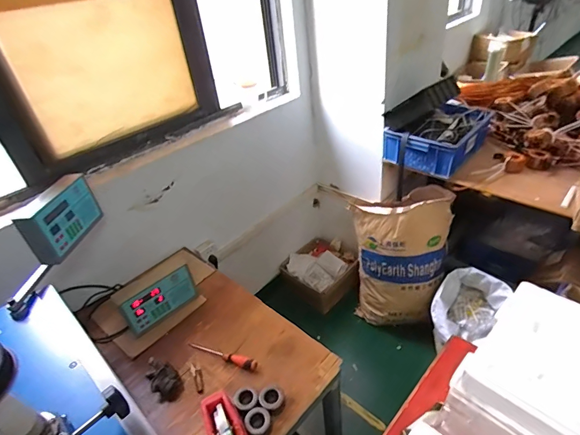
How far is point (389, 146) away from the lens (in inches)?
60.74

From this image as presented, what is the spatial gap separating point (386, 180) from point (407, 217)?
25.7 centimetres

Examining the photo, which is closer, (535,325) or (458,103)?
(535,325)

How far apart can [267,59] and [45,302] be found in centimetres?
124.2

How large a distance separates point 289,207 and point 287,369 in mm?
999

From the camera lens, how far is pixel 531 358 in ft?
2.090

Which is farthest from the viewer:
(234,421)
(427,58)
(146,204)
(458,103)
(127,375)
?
(458,103)

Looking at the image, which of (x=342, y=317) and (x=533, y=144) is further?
(x=342, y=317)

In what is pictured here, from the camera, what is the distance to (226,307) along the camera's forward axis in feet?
3.782

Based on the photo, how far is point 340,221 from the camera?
211.3cm

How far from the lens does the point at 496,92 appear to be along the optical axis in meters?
1.684

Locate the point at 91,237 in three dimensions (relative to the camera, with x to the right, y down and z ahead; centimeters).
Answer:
(-57.4, 5.7, 105.5)

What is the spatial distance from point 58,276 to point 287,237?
1.054 meters

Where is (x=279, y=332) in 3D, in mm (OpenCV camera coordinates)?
(-32, 337, 1064)

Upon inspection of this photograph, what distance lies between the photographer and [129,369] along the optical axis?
101.3cm

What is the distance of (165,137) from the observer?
1.316 m

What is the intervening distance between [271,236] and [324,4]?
104.2 centimetres

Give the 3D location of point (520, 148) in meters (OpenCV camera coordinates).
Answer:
(0.918, -0.276, 1.450)

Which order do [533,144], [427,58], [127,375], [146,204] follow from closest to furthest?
[127,375], [146,204], [533,144], [427,58]

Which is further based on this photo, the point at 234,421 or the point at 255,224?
the point at 255,224

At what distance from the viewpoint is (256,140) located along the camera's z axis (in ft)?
5.378

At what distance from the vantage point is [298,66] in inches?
61.97

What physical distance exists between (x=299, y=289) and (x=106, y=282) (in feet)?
3.008
